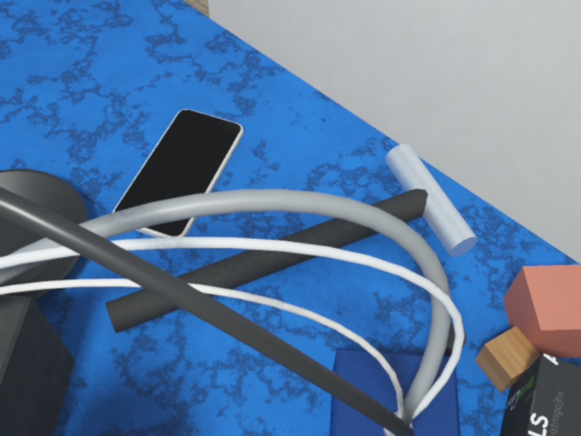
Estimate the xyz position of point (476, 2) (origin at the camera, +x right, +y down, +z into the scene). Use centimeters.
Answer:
(22.1, -25.7, 75.3)

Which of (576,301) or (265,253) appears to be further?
(265,253)

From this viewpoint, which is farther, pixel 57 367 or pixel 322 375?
pixel 57 367

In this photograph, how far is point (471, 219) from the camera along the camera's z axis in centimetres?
55.8

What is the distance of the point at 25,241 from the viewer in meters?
0.534

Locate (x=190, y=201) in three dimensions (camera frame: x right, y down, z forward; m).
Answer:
(-0.049, -0.008, 0.310)

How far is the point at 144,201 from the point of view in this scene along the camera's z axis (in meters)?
0.554

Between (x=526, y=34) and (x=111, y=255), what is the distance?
26.34 inches

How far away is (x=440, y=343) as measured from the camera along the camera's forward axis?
384 millimetres

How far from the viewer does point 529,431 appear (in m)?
0.380

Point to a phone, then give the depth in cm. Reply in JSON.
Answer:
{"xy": [182, 165], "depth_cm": 57.7}

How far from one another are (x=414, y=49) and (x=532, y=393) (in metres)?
0.583

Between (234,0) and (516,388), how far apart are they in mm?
862

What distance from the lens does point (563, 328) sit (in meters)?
0.442

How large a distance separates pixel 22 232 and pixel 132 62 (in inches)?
8.93

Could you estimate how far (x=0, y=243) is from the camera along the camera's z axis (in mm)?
532

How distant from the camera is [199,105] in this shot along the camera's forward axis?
632 mm

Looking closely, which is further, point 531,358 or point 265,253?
point 265,253
